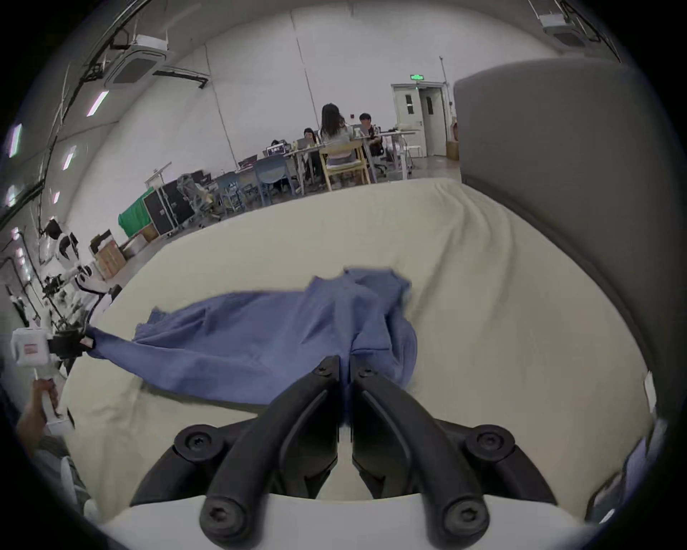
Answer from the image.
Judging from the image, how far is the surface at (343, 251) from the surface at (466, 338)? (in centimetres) 33.2 cm
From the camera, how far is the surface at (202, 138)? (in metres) It's 3.707 m away.
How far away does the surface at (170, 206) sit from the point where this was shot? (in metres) Estimated at 3.713 m.
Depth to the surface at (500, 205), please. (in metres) That's 0.533 m.
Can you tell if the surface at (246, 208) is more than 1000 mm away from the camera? yes
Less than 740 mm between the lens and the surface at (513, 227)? yes
